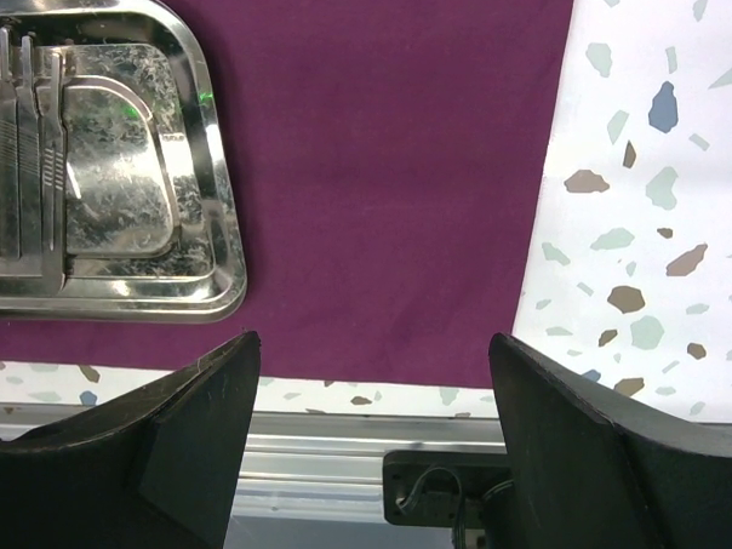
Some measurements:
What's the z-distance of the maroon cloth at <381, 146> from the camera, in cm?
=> About 22.2 cm.
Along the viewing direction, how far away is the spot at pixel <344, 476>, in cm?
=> The camera is 33.9 cm from the spot at pixel <344, 476>.
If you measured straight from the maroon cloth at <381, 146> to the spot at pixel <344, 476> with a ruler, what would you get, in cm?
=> About 23.8 cm.
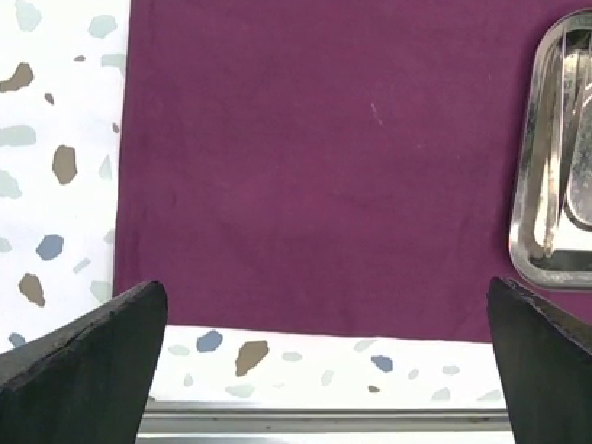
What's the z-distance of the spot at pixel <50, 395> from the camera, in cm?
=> About 9.6 cm.
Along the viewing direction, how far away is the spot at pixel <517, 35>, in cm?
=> The camera is 29.9 cm from the spot at pixel <517, 35>.
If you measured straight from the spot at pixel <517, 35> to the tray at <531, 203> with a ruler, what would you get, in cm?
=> About 9.7 cm.
